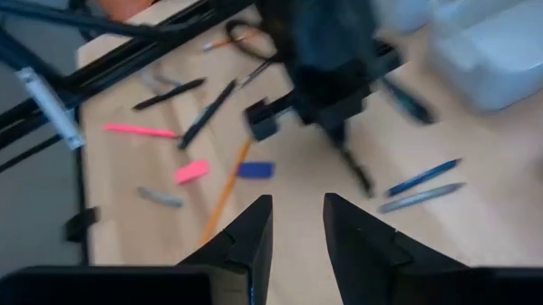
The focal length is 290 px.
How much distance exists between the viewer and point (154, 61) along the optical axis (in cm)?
57.4

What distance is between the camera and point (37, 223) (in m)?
0.468

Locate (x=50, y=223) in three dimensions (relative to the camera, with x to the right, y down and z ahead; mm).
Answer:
(-355, 113, 460)

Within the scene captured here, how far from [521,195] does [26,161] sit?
2.505ft

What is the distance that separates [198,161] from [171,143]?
0.214 feet

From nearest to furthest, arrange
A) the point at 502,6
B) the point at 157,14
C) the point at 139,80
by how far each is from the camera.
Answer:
the point at 502,6 → the point at 139,80 → the point at 157,14

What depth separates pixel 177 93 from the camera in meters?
0.511

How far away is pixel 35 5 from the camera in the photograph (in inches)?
17.21

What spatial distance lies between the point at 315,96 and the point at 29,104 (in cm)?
62.9

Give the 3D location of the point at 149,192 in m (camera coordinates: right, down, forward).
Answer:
(-0.181, 0.059, 0.429)

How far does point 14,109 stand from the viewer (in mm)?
599

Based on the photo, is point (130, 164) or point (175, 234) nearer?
point (175, 234)

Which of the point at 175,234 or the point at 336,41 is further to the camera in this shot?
the point at 175,234

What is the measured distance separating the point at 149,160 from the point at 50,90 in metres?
0.246

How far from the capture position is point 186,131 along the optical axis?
0.459 meters

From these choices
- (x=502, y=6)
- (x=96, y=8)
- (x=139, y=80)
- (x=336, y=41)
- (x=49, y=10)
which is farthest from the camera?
(x=96, y=8)

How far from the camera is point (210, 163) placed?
425 millimetres

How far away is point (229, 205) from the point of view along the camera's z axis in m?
0.385

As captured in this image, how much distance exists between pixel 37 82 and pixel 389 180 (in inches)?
22.93

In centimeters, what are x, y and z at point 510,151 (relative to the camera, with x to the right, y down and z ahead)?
(26.3, -0.1, 32.2)

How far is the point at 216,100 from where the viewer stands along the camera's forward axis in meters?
0.479

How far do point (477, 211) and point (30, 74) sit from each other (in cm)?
68.2
